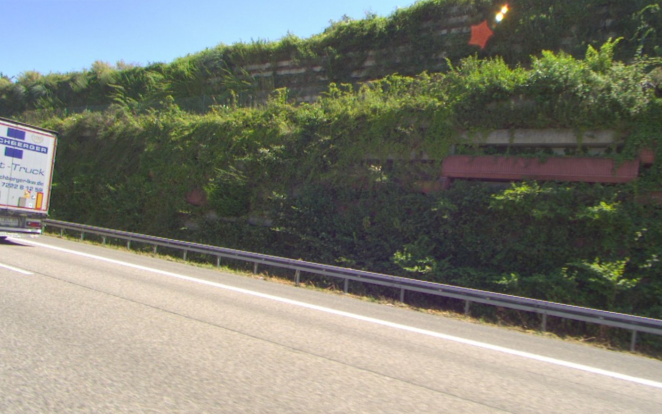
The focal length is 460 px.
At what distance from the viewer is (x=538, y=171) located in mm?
15054

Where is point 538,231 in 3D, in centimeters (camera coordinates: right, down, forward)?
(643, 72, 1399)

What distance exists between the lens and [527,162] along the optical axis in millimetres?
15293

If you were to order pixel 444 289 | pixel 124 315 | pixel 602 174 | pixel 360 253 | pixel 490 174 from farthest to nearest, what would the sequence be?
1. pixel 360 253
2. pixel 490 174
3. pixel 602 174
4. pixel 444 289
5. pixel 124 315

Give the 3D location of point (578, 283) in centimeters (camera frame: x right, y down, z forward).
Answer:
(735, 217, 1320)

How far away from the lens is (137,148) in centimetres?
2820

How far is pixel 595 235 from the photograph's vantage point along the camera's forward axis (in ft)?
44.2

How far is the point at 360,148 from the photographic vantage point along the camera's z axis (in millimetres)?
19066

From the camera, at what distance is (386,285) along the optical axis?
529 inches

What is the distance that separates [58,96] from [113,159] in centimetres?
2345

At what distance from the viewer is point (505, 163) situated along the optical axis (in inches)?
619

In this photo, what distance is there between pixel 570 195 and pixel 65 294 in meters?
13.2

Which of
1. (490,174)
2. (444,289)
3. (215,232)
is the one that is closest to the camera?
(444,289)

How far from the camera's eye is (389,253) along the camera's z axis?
16.7m

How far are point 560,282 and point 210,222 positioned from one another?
15.8 m

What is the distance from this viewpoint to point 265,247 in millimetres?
19790

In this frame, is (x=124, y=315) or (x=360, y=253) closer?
(x=124, y=315)

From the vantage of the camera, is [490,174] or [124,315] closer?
[124,315]

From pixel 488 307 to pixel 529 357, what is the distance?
668 cm

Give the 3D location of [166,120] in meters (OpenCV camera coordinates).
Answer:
(-9.27, -4.67, 27.51)

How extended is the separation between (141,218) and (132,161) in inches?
193

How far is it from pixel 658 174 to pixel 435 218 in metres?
6.69

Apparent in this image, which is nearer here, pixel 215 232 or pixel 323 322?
pixel 323 322
